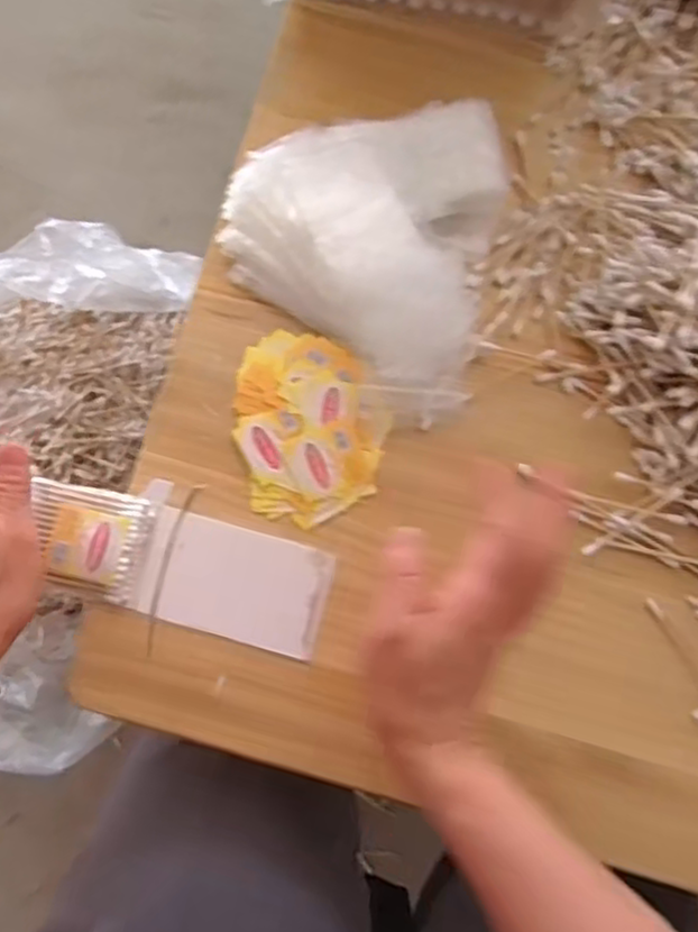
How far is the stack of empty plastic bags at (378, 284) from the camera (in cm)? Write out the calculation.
Edge pixels: (423, 108), (423, 427)
Actual span ≈ 19.2 cm
Span in pixels = 427 - 108 = 319 px
Focal length ≈ 790 px
Distance = focal length · actual span / span in pixels = 790 · 19.2 / 319 = 47.5 cm
